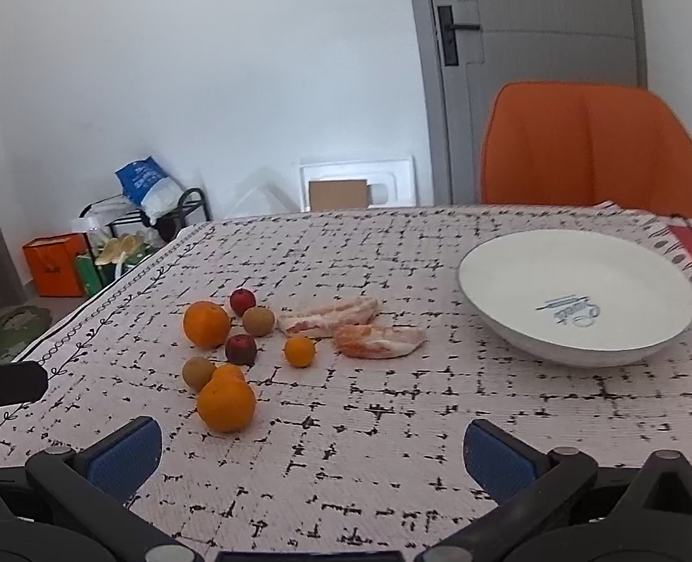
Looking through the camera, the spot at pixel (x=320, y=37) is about 166cm away.
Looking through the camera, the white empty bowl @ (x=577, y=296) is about 38cm away.
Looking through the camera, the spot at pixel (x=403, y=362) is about 34cm away.
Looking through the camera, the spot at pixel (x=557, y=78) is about 152cm away.
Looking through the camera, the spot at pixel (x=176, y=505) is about 24cm away.
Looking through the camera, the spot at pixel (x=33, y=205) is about 231cm away.
